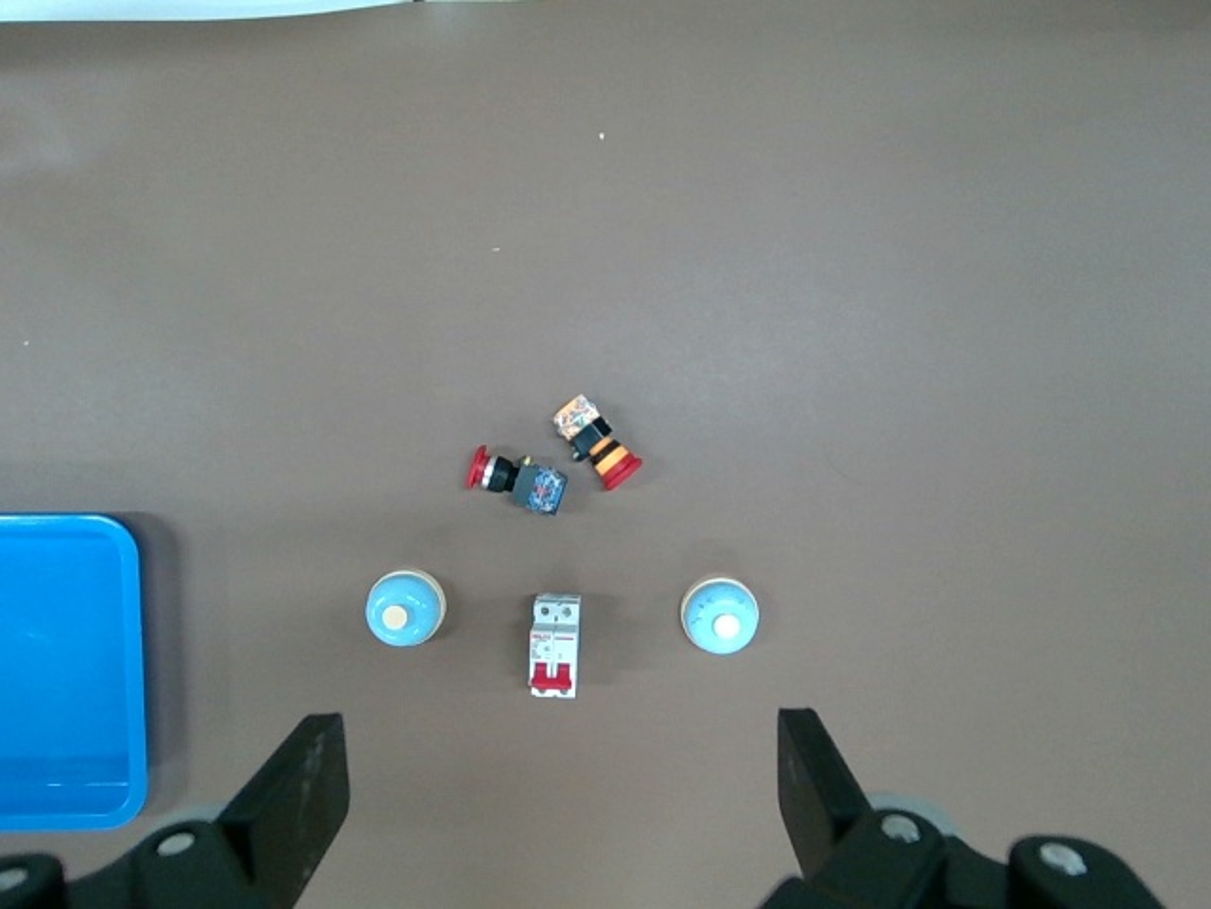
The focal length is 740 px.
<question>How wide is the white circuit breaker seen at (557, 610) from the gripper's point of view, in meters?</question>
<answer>0.036 m</answer>
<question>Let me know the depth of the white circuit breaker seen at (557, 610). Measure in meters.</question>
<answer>0.582 m</answer>
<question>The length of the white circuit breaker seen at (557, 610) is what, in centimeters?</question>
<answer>7.7 cm</answer>
